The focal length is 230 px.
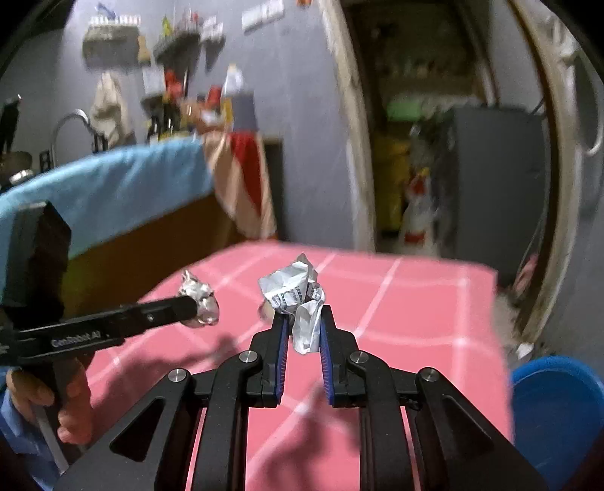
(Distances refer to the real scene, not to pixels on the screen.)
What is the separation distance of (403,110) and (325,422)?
70.94 inches

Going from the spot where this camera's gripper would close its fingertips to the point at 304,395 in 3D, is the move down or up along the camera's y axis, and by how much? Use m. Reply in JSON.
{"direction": "down", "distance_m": 0.077}

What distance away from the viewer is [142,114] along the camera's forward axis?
26.27 inches

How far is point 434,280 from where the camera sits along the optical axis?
0.27 m

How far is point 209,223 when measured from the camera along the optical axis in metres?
0.47

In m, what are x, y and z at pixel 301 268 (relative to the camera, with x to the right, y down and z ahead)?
(0.001, 0.008, 0.113)

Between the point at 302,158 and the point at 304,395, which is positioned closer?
the point at 304,395

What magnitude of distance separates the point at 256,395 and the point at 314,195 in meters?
0.68

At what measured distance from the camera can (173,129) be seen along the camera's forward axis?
2.049ft

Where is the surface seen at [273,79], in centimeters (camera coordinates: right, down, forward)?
(-8.5, -54.8, 58.9)

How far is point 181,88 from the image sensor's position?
2.367ft

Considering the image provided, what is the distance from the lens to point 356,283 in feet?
1.01

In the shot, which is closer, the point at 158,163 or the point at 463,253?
the point at 158,163

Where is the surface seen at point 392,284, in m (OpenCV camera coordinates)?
(0.122, 0.044, 0.288)

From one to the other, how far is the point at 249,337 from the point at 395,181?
1.47 meters

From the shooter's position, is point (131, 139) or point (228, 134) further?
point (131, 139)

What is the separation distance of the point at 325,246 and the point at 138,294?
1.904ft

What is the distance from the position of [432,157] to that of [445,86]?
68.9cm

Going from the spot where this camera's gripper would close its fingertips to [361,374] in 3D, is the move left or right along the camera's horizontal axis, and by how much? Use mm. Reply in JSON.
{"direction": "right", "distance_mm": 20}

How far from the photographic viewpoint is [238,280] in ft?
1.12

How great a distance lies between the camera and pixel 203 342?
22.8 centimetres

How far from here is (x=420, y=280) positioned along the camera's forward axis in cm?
27.7

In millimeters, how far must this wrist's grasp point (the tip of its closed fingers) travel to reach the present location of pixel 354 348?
49

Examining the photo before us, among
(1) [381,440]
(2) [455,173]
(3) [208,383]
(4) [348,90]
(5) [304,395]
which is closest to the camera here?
(1) [381,440]

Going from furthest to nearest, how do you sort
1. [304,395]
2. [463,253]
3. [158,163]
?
[463,253]
[158,163]
[304,395]

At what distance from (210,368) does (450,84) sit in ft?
6.83

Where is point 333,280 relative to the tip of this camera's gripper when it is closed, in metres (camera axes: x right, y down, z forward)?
(0.046, 0.004, 0.197)
